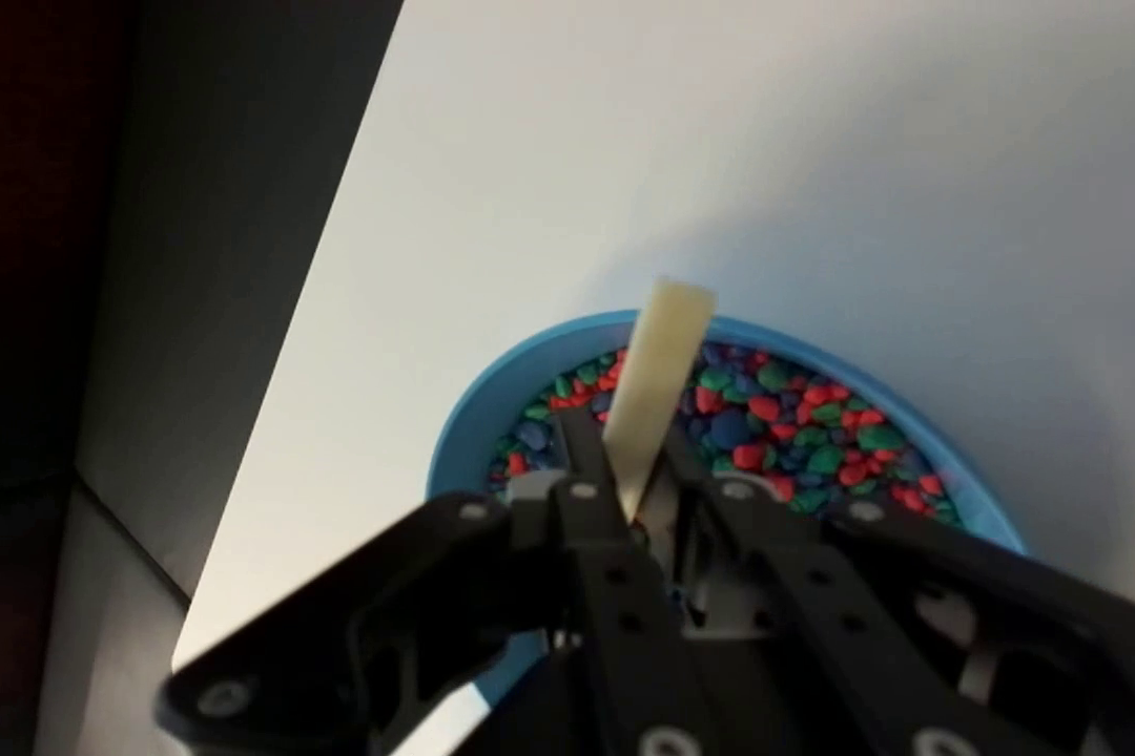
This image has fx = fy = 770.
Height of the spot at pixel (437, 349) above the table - 0 cm
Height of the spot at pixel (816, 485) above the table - 3 cm
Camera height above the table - 24 cm
